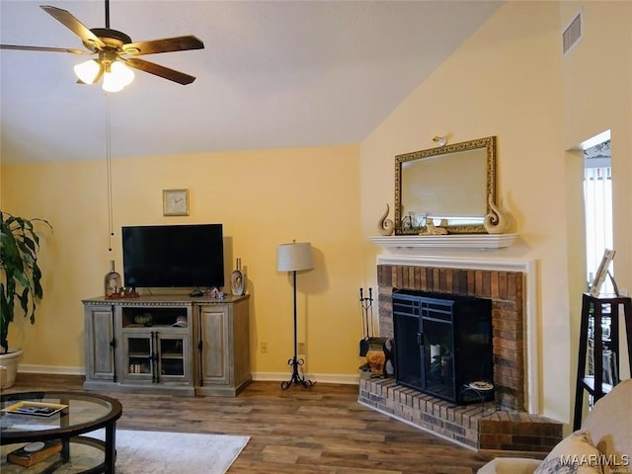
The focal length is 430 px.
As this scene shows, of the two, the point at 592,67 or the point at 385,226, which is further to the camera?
the point at 385,226

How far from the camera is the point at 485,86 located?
338 cm

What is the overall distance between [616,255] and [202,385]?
11.9 ft

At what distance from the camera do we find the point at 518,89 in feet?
10.5

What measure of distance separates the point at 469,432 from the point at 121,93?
4036mm

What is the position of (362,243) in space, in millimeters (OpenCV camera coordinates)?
(485, 66, 4500)

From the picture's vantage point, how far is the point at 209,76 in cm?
371

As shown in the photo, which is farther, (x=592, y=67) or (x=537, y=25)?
(x=537, y=25)

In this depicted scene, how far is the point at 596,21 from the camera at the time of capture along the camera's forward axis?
8.08ft

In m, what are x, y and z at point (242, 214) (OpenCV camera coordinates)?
(-0.81, -0.24, 4.77)

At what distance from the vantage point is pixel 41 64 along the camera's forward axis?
3629mm

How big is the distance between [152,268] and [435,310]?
9.67ft

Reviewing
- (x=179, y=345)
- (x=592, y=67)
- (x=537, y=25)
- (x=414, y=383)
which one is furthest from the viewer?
(x=179, y=345)

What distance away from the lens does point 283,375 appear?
464cm

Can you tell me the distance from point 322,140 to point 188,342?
2.44 m

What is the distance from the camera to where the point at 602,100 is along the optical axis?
2.42 m

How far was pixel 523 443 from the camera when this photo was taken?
297cm

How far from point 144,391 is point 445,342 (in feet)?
9.75

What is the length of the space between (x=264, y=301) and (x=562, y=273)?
2.86 meters

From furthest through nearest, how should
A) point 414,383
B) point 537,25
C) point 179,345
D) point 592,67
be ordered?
point 179,345, point 414,383, point 537,25, point 592,67

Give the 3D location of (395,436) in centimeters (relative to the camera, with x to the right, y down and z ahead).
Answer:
(60, 150, 327)

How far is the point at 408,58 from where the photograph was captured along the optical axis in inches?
138

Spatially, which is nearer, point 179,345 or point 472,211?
point 472,211
